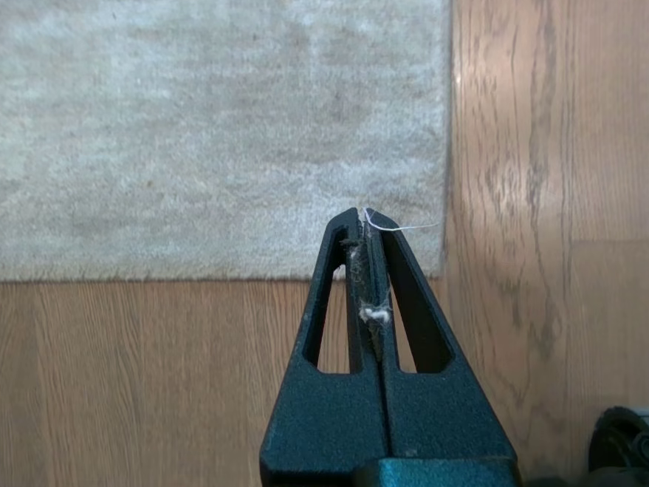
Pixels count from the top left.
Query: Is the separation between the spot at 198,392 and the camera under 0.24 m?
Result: Nope.
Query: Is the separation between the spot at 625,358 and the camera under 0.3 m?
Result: Nope.
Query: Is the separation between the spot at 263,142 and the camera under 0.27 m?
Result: Nope.
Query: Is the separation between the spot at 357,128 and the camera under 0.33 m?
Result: Nope.
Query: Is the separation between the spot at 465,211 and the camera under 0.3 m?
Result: Nope.
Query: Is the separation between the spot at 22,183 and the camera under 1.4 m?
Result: Yep.
